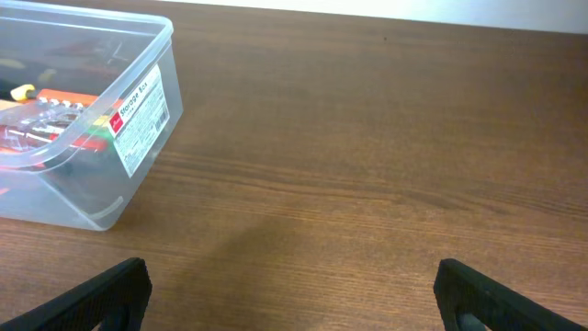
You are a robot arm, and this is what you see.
If the end effector travels 20 centimeters straight along where it's pointed, does it stop short of the container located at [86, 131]?
no
right shift needed to reach the container?
no
Please tell me how far I should go up or down in the gripper frame to center on the container.
up 1.4 centimeters
